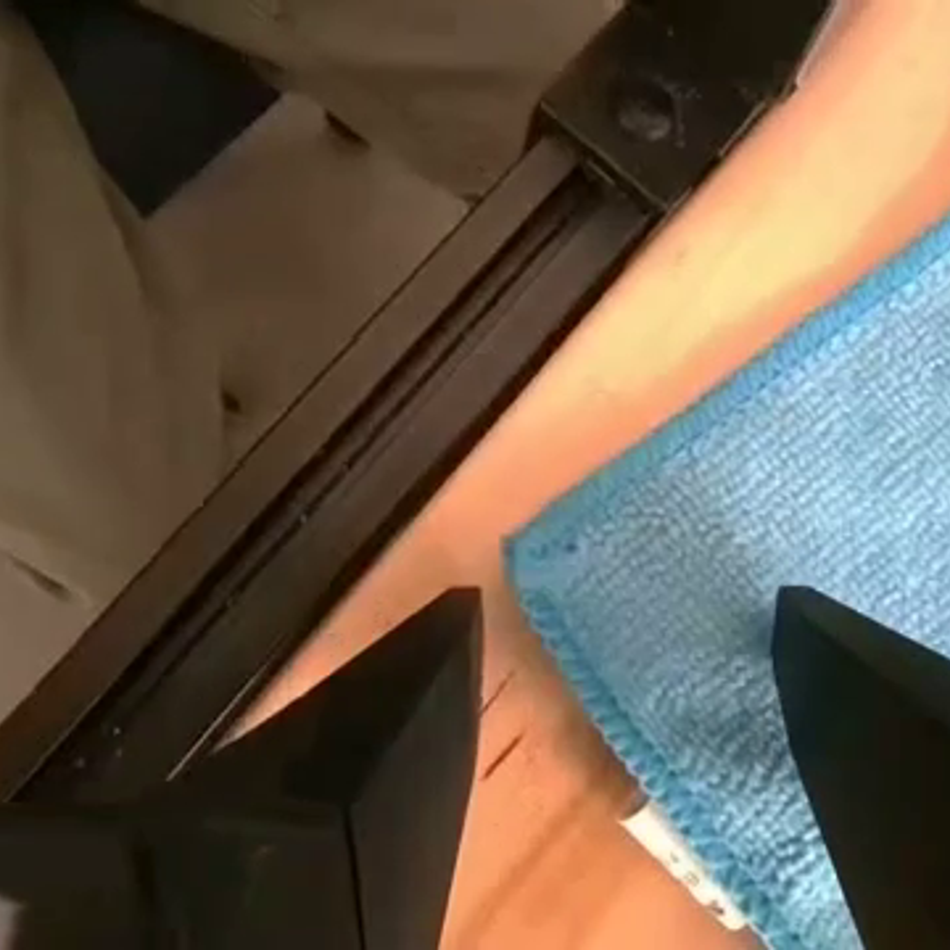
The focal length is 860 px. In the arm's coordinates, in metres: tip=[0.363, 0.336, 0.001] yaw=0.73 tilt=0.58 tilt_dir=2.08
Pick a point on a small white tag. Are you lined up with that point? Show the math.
Small white tag: at (679, 851)
Where the gripper would land: (637, 624)
Error right in the image ≈ 0.004 m
Error up in the image ≈ -0.028 m
Image right, in the arm's axes = (cos(yaw), sin(yaw)) = (cos(0.73), sin(0.73)) = (0.745, 0.667)
Image up, in the arm's axes = (-sin(yaw), cos(yaw)) = (-0.667, 0.745)
Move = error right × image right + error up × image up = 0.004 × (0.745, 0.667) + (-0.028) × (-0.667, 0.745) = (0.022, -0.018) m
Target = tip + move = (0.363, 0.336) + (0.022, -0.018) = (0.385, 0.318) m
Distance to move = √(0.022² + (-0.018)²) = 0.028 m
Lined up (within 0.02 m)? 0.028 ≥ 0.02, so no
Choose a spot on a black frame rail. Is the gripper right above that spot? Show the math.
Black frame rail: at (357, 452)
Where the gripper would land: (637, 624)
Error right in the image ≈ -0.037 m
Error up in the image ≈ 0.021 m
Image right, in the arm's axes = (cos(yaw), sin(yaw)) = (cos(0.73), sin(0.73)) = (0.745, 0.667)
Image up, in the arm's axes = (-sin(yaw), cos(yaw)) = (-0.667, 0.745)
Move = error right × image right + error up × image up = -0.037 × (0.745, 0.667) + 0.021 × (-0.667, 0.745) = (-0.042, -0.009) m
Target = tip + move = (0.363, 0.336) + (-0.042, -0.009) = (0.321, 0.327) m
Distance to move = √((-0.042)² + (-0.009)²) = 0.043 m
Lined up (within 0.02 m)? 0.043 ≥ 0.02, so no
